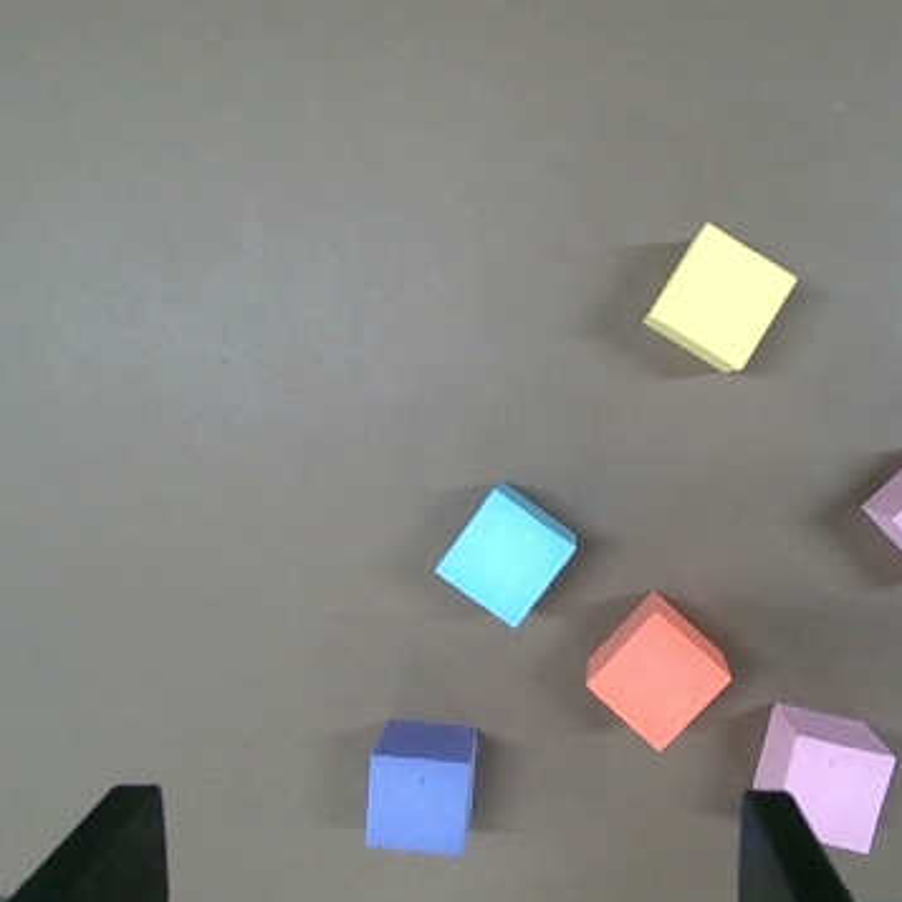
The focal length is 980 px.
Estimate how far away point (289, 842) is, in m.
0.66
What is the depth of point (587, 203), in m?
0.61
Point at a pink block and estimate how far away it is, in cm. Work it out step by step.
Pixel: (827, 761)
Edges: (758, 761), (885, 794)
Span in pixels = √((885 − 758)² + (794 − 761)²) = 131 px
Physical span ≈ 7.6 cm
Distance = focal length × physical span / span in pixels = 980 × 7.6 / 131 = 56.9 cm
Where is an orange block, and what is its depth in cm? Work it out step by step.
Pixel: (660, 673)
Edges: (614, 632), (699, 711)
Span in pixels = √((699 − 614)² + (711 − 632)²) = 116 px
Physical span ≈ 6.7 cm
Distance = focal length × physical span / span in pixels = 980 × 6.7 / 116 = 56.6 cm
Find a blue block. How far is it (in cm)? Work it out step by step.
Pixel: (514, 547)
Edges: (476, 599), (540, 511)
Span in pixels = √((540 − 476)² + (599 − 511)²) = 109 px
Physical span ≈ 6.4 cm
Distance = focal length × physical span / span in pixels = 980 × 6.4 / 109 = 57.5 cm
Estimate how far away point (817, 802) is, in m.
0.58
